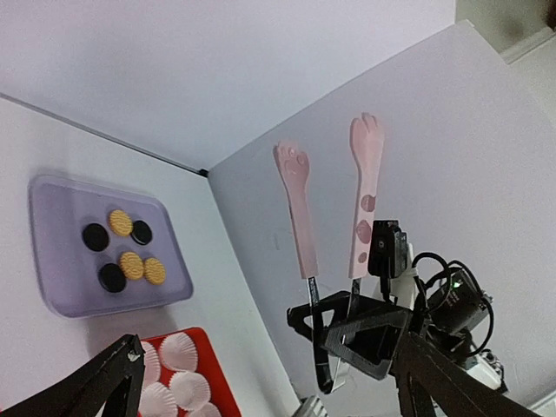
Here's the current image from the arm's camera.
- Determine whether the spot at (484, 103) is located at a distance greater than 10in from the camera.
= yes
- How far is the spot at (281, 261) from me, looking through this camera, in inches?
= 30.9
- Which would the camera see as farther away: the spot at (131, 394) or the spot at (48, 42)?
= spot at (48, 42)
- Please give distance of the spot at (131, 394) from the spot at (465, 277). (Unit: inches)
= 12.5
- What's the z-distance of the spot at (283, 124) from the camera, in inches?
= 33.7
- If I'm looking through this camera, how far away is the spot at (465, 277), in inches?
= 10.4
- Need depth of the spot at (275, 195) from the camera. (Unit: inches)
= 32.4
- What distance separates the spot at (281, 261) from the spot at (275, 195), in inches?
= 7.2
